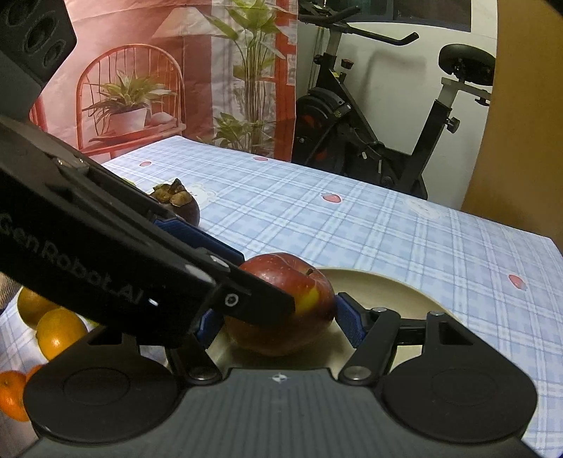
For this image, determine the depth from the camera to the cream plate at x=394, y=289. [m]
approx. 0.173 m
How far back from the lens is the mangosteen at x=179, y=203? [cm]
approx. 22.3 cm
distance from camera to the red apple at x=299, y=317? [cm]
approx. 11.5 cm
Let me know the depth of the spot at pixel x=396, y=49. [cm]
approx. 91.4 cm
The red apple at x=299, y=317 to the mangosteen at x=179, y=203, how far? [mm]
approx. 159 mm
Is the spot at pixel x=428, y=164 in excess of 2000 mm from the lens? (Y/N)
N
